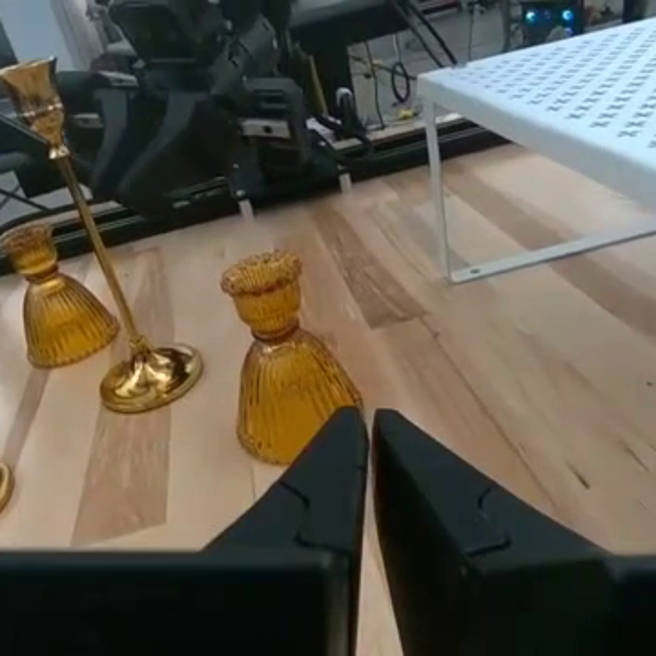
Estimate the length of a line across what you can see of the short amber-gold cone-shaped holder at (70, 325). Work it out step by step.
Actual span ≈ 9.7 cm
Opposite edges: (41, 224), (78, 359)
Apparent span = sqrt((78 - 41)^2 + (359 - 224)^2) = 140 px
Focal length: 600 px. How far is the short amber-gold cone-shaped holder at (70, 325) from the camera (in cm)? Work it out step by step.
Distance from the camera = focal length * actual span / apparent span = 600 * 9.7 / 140 = 41.6 cm
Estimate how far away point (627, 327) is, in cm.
32.9
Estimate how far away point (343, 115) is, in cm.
67.3
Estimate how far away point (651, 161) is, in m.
0.169
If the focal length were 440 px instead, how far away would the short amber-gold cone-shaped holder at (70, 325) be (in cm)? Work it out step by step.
Distance from the camera = focal length * actual span / apparent span = 440 * 9.7 / 140 = 30.5 cm
